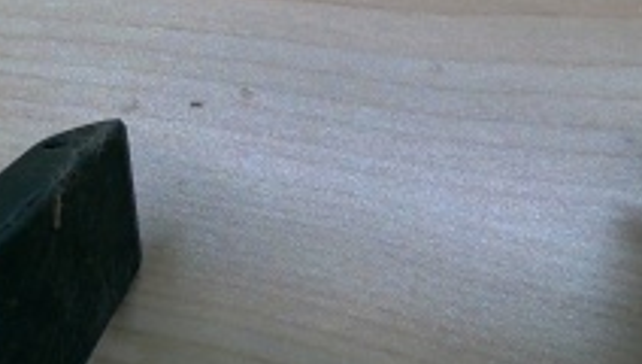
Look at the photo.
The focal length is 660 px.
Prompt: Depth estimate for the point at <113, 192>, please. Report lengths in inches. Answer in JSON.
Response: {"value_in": 3.1}

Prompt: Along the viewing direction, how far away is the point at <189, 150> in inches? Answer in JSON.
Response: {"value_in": 4.3}

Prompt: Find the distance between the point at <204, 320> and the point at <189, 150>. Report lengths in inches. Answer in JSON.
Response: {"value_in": 1.1}

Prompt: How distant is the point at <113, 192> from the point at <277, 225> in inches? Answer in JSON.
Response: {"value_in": 1.2}

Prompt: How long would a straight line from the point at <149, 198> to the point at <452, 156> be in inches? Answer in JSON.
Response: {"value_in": 1.9}

